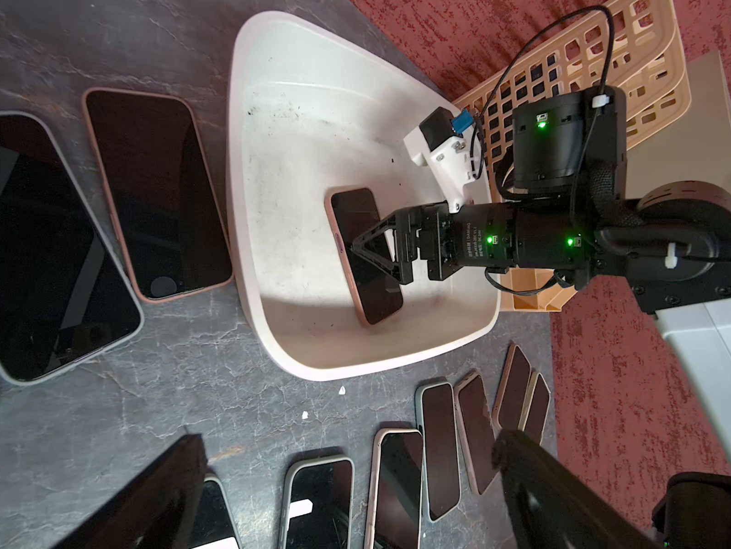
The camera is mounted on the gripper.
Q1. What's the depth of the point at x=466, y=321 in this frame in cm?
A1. approximately 40.1 cm

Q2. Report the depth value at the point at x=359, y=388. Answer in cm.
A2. approximately 34.4 cm

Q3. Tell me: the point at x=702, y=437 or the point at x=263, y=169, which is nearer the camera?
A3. the point at x=263, y=169

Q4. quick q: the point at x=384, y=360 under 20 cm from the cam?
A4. nope

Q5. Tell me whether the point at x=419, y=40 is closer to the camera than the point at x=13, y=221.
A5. nope

